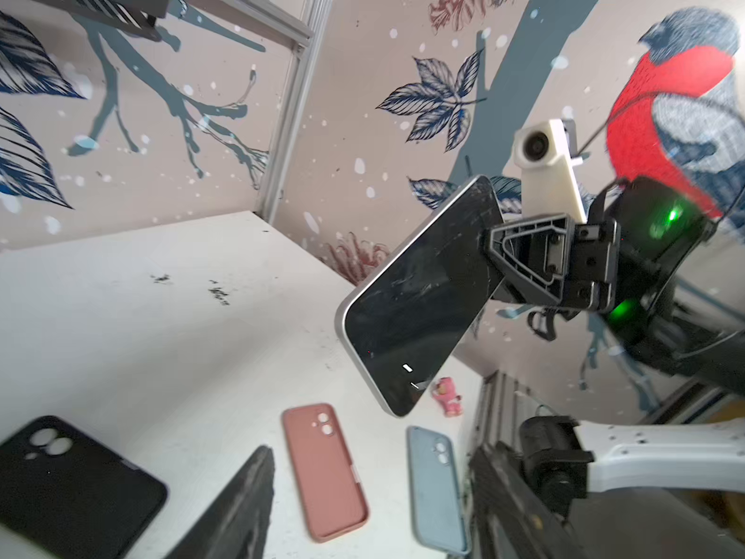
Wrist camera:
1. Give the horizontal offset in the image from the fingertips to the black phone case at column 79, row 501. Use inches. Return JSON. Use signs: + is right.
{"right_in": -10.2}
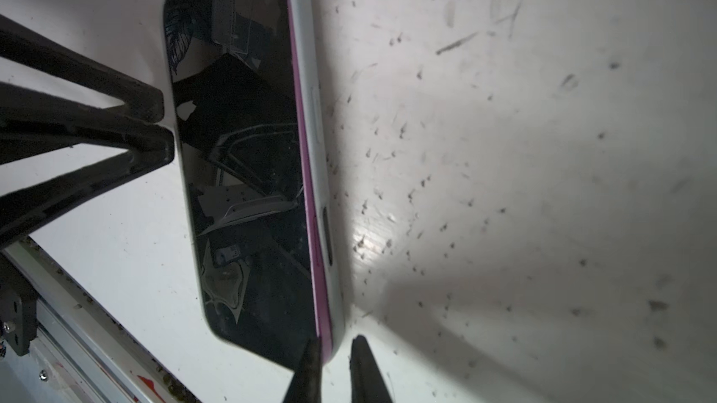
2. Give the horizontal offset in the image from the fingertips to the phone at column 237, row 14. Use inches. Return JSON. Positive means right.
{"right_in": -1.3}
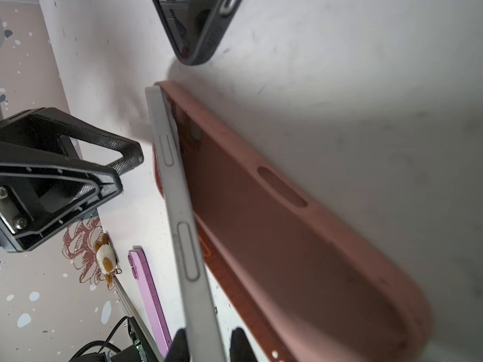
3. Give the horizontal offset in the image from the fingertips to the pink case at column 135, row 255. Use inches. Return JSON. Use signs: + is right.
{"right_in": -3.7}
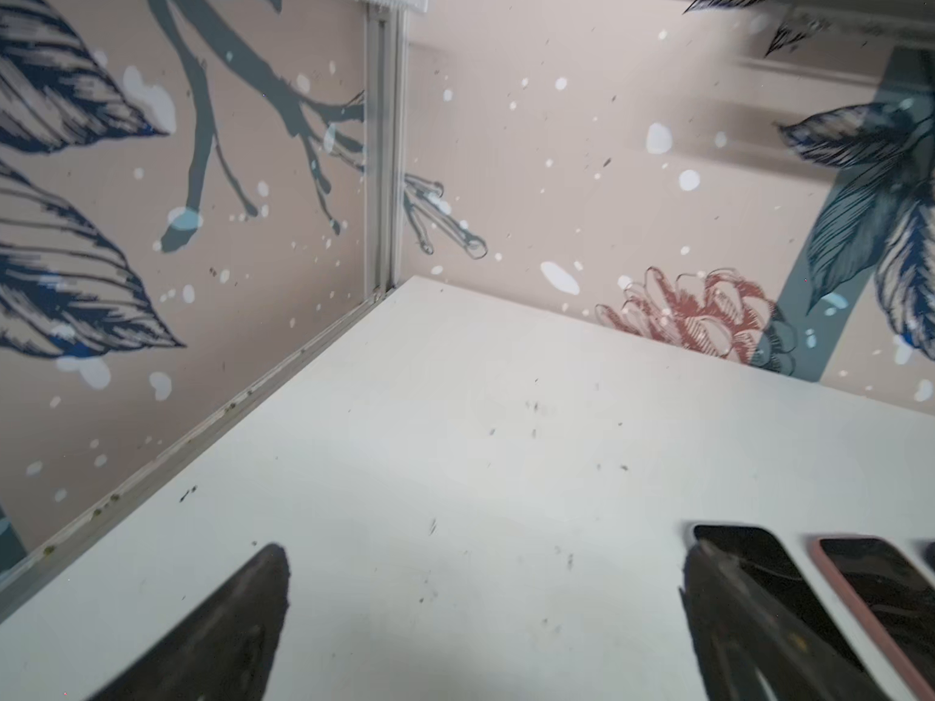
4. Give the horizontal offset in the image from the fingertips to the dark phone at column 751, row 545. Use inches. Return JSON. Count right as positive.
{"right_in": 8.0}
